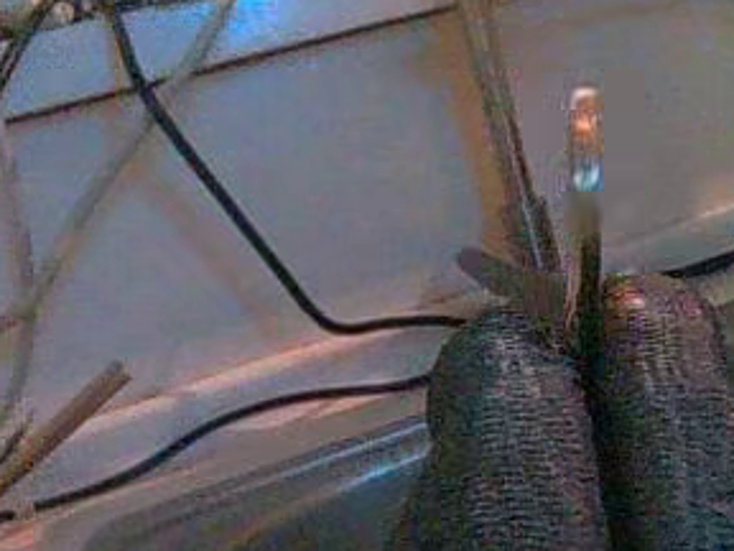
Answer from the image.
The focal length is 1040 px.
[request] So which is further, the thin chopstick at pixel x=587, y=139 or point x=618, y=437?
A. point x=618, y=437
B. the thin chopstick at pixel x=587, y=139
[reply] B
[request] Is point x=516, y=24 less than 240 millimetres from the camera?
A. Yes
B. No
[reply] B
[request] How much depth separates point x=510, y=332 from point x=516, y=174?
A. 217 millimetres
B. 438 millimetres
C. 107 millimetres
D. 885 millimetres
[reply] B
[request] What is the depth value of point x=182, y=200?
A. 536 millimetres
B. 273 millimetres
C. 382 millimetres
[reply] A
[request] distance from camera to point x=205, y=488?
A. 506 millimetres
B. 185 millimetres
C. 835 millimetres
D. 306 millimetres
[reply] A
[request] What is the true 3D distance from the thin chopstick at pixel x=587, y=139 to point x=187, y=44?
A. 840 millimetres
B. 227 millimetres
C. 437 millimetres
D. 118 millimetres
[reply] C
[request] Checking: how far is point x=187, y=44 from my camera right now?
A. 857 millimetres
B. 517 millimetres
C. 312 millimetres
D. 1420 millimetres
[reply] B
